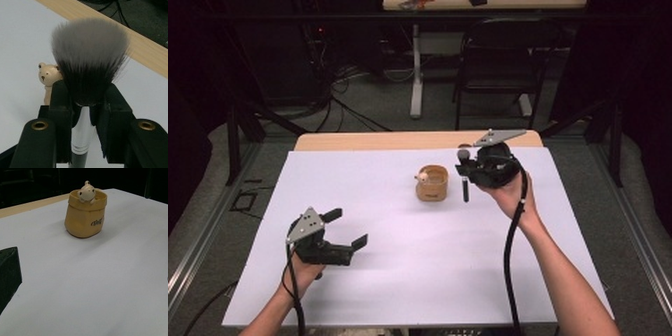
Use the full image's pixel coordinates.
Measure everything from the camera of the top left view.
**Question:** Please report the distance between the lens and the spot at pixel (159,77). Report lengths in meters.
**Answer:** approx. 0.353 metres

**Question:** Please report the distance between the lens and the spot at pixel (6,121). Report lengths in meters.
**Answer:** approx. 0.278 metres

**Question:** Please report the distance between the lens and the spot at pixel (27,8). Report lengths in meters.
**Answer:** approx. 0.453 metres

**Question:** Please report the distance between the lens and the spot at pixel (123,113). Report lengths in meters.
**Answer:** approx. 0.075 metres

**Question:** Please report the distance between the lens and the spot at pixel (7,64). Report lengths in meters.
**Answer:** approx. 0.343 metres

